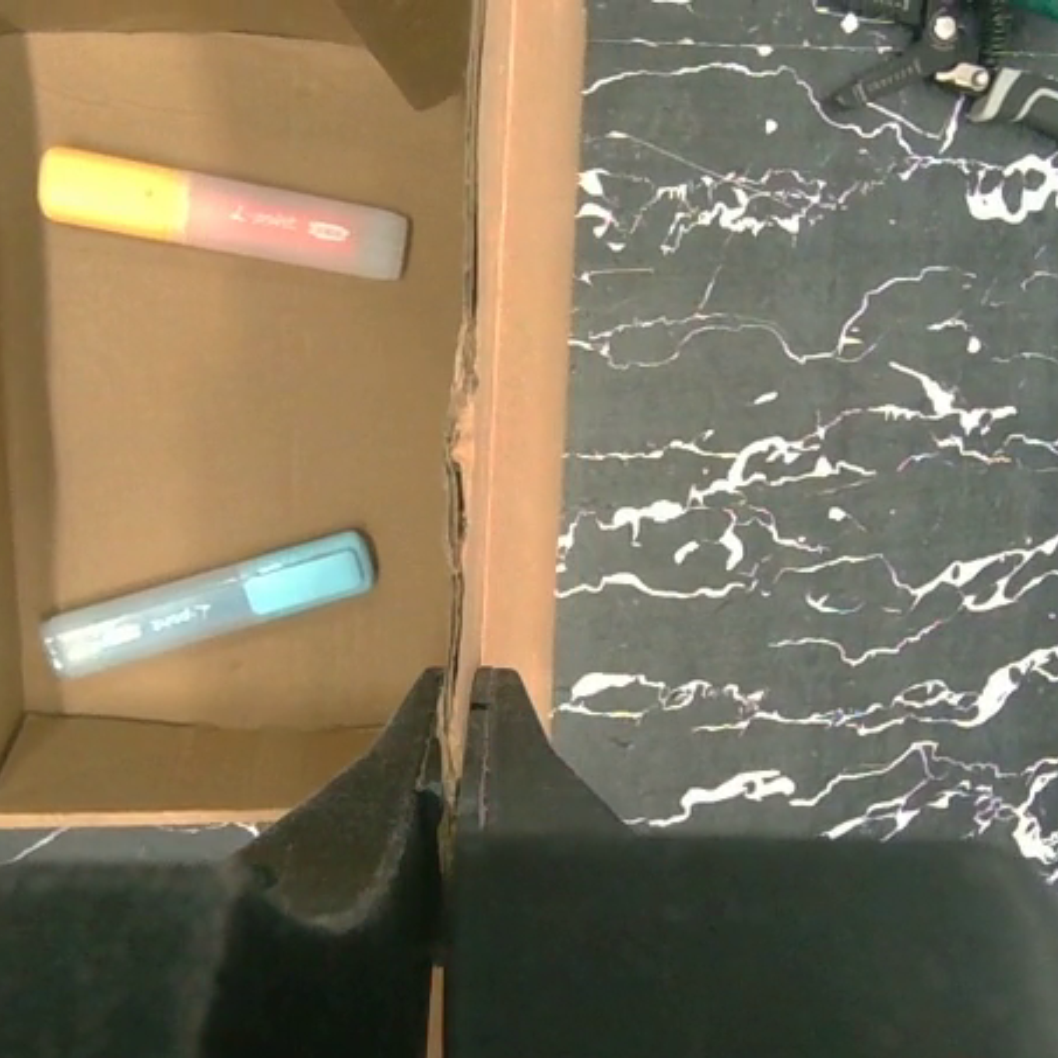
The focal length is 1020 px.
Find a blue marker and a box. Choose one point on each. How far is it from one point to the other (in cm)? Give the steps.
Blue marker: pixel (288, 582), depth ≈ 37.1 cm
Box: pixel (218, 407), depth ≈ 36.2 cm
Offset across the image ≈ 6.7 cm
Depth offset = 37.1 - 36.2 = 0.9 cm
Straight-line distance = sqrt(offset across the image^2 + depth offset^2) = sqrt(6.7^2 + 0.9^2) = 6.8 cm
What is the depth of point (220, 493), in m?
0.369
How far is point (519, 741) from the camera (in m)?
0.110
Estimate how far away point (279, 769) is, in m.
0.373
